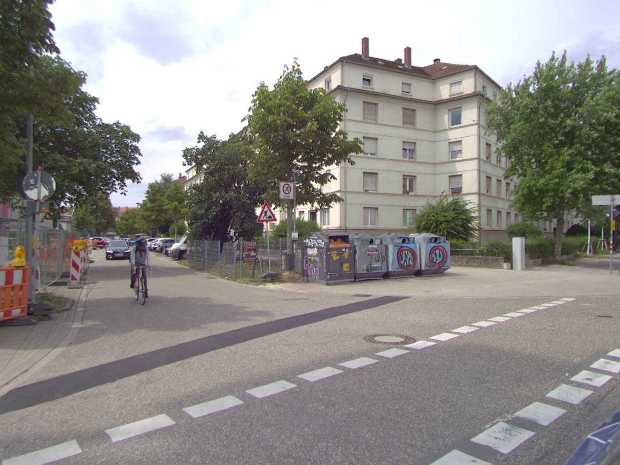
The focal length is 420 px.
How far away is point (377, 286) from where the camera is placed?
13519mm

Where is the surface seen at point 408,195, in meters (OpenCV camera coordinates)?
(8.87, -3.26, 39.02)

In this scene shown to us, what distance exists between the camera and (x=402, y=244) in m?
16.0

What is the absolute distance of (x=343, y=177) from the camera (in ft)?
117

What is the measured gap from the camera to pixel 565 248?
2882 centimetres

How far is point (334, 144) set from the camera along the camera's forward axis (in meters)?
16.3

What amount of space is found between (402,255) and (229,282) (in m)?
6.63

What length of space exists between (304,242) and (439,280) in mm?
4817

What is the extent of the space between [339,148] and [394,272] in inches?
199

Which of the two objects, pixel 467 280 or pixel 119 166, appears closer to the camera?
pixel 467 280

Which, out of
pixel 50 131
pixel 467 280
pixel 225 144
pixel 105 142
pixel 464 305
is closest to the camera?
pixel 464 305

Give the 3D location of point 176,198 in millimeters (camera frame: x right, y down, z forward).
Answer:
(-12574, -3085, 37969)

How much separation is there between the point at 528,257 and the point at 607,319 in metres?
15.5

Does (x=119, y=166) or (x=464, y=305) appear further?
(x=119, y=166)

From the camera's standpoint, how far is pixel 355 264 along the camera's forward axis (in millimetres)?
14937

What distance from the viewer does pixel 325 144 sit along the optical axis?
1573cm

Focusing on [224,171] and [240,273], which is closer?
[240,273]

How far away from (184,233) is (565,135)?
69.9 ft

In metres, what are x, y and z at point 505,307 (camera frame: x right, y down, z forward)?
(4.00, 1.50, 9.04)

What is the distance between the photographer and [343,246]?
14.7 m

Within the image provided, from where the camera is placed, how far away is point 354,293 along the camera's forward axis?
40.1 ft

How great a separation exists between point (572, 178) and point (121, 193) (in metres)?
23.5

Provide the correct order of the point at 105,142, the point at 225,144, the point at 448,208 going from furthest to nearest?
the point at 448,208 > the point at 225,144 > the point at 105,142
